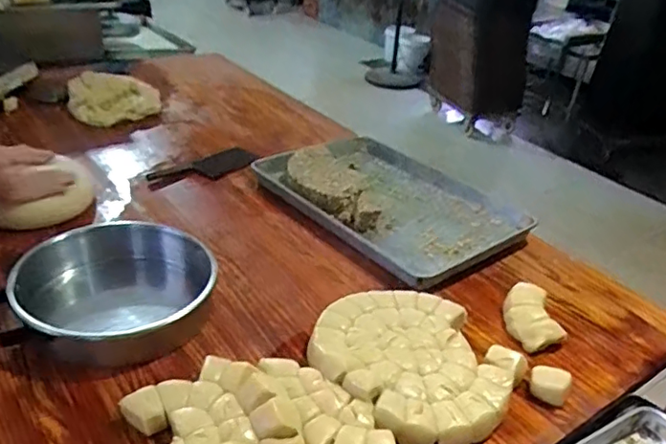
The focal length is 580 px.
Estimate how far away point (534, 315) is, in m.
1.062
